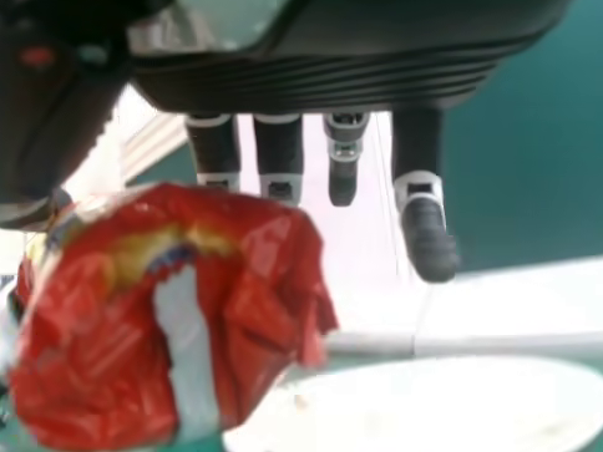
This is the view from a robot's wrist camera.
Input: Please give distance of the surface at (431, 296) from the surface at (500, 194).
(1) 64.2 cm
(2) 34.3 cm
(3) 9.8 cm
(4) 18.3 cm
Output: (4) 18.3 cm
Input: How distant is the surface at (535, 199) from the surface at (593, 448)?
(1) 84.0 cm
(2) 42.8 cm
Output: (2) 42.8 cm
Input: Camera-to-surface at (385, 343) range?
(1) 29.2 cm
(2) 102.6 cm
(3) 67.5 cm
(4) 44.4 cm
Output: (3) 67.5 cm
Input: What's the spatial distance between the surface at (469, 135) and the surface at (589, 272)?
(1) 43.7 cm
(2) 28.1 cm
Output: (2) 28.1 cm
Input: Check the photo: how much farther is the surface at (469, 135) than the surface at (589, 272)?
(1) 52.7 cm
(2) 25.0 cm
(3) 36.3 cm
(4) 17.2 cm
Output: (4) 17.2 cm
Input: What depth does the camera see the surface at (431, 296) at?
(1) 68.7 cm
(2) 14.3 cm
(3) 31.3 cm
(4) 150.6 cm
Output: (1) 68.7 cm
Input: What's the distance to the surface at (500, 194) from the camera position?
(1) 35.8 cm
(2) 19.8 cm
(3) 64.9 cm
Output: (3) 64.9 cm
